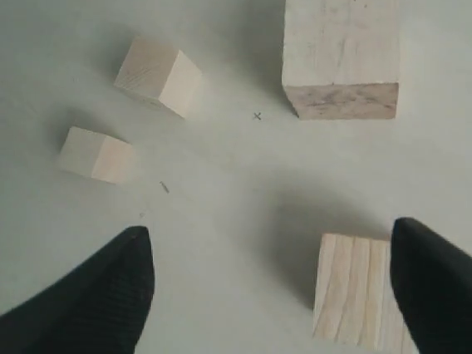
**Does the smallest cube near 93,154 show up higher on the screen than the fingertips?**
Yes.

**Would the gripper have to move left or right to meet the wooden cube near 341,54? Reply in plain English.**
The wooden cube near 341,54? right.

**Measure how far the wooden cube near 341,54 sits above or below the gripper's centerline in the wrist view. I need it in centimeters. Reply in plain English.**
Estimate: 3.1 centimetres up.

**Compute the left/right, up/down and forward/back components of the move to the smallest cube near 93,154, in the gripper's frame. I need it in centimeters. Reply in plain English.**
It's 14.5 centimetres left, 6.2 centimetres down and 22.5 centimetres forward.

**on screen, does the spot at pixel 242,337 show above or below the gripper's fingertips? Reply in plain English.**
In the photo, the spot at pixel 242,337 is below the gripper's fingertips.

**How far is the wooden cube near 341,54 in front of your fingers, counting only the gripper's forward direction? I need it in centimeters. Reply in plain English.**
That'd be 17.2 centimetres.

